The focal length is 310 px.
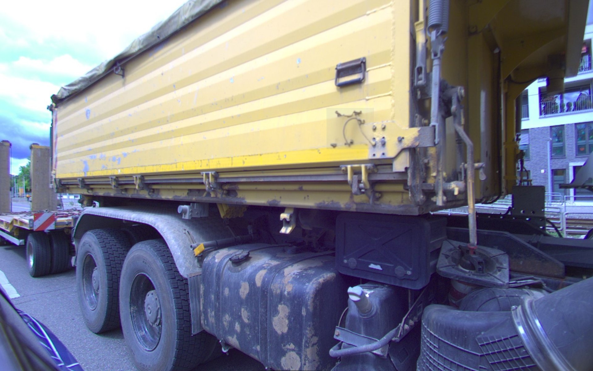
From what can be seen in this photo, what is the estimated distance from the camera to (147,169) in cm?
240

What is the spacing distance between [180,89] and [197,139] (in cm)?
40

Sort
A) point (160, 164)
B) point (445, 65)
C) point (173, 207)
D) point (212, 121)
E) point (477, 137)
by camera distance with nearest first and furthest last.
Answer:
point (477, 137) → point (445, 65) → point (212, 121) → point (160, 164) → point (173, 207)

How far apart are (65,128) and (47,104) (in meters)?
0.78

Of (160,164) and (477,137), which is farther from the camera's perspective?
(160,164)

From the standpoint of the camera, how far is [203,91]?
1.65 metres

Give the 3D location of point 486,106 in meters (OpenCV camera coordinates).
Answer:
(0.72, -0.28, 1.14)

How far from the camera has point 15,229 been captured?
652 cm

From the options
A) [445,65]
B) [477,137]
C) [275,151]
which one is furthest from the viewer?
[275,151]

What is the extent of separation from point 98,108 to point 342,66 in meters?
2.66

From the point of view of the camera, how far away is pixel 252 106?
1.87 metres

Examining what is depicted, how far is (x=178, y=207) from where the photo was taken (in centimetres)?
287

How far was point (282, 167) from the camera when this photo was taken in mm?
1503

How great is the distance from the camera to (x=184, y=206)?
271 cm

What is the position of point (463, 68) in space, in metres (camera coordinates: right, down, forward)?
(0.67, -0.44, 1.21)

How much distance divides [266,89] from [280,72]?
0.43ft

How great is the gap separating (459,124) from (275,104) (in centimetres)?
101

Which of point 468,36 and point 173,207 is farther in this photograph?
point 173,207

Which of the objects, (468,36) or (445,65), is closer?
(468,36)

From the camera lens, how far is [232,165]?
1.94 m

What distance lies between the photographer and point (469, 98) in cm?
119

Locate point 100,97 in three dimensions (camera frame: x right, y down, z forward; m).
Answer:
(-1.81, -0.80, 2.91)

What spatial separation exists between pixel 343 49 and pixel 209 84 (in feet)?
2.74
